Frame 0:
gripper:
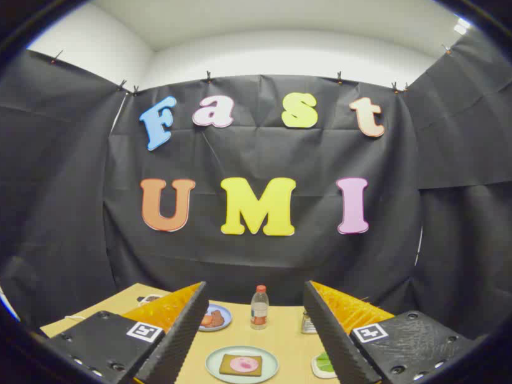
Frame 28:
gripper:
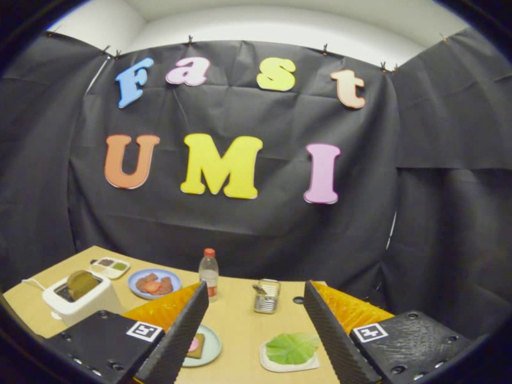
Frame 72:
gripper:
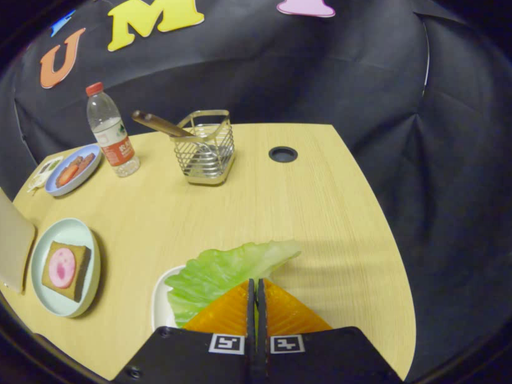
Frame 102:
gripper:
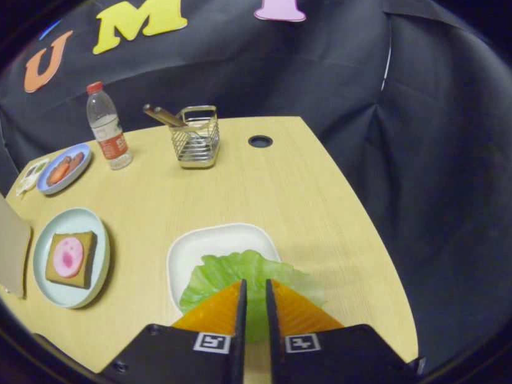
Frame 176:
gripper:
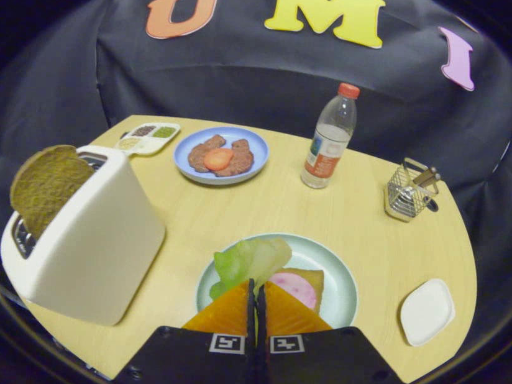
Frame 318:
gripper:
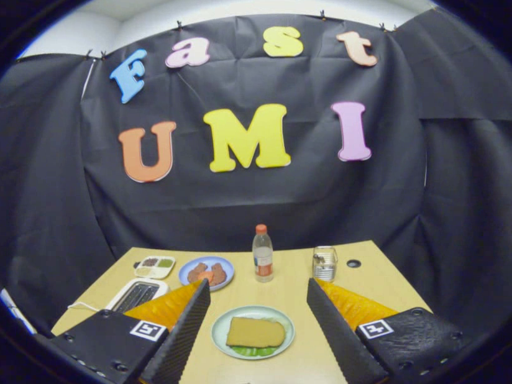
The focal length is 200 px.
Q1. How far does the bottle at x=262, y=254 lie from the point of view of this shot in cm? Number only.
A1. 56.9

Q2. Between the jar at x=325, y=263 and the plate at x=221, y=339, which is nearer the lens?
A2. plate

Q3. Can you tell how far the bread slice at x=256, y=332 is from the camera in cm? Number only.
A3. 35.9

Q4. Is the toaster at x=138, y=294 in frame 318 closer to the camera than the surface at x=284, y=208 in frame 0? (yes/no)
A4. yes

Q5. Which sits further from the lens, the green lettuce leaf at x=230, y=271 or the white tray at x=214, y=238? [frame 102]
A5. white tray

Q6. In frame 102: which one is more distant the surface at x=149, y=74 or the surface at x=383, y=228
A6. surface at x=383, y=228

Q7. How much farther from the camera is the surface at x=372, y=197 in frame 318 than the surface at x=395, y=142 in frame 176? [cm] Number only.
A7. 28.2

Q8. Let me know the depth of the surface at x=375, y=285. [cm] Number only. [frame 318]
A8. 48.4

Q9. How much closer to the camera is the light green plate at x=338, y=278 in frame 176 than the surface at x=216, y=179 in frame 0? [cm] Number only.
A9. 74.3

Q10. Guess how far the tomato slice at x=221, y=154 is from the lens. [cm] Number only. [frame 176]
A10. 40.3

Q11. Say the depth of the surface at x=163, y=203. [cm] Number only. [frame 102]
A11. 30.7

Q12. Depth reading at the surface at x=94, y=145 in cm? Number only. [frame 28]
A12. 80.5

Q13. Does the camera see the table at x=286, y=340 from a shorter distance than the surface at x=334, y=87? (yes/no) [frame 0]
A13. yes

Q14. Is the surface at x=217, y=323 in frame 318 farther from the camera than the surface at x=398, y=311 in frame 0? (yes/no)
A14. no

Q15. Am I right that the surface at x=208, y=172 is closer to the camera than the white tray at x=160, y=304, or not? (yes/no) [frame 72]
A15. no

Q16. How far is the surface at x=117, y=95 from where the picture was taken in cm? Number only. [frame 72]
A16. 49.8

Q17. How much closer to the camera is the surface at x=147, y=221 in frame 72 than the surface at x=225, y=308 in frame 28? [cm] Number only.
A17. 28.0

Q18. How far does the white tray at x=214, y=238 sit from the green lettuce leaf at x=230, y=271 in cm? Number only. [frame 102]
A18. 6.2

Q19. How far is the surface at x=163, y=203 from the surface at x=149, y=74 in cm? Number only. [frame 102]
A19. 54.8

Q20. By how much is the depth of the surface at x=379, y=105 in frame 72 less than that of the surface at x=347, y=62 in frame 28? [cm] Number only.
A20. 32.6

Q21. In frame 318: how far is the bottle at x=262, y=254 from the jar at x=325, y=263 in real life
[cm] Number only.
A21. 20.6

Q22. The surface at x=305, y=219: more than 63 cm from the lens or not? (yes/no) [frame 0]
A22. yes

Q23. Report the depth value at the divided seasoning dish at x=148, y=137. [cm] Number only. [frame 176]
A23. 45.9

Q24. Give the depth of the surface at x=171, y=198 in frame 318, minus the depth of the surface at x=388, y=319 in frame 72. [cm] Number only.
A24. 75.1

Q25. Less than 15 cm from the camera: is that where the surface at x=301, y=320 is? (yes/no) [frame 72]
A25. yes

